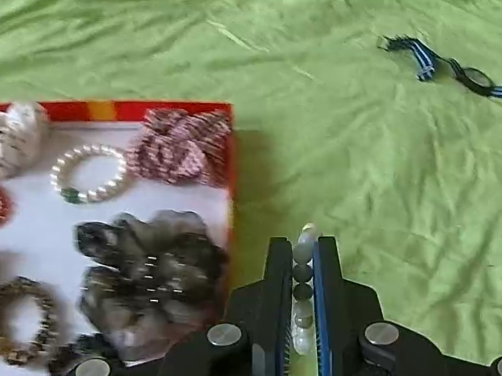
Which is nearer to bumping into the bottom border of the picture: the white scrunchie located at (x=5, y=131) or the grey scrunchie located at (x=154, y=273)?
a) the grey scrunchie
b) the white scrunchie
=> a)
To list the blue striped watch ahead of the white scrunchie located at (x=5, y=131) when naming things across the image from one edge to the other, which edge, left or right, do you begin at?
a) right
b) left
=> a)
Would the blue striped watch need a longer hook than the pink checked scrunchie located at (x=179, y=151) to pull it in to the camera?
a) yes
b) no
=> a)
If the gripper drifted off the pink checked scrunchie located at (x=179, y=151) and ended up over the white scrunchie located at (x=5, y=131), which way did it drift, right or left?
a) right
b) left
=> b)
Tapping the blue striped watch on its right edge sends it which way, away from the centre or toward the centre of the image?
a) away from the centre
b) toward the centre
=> b)
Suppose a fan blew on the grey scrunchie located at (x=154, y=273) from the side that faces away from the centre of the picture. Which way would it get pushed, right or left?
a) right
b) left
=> a)
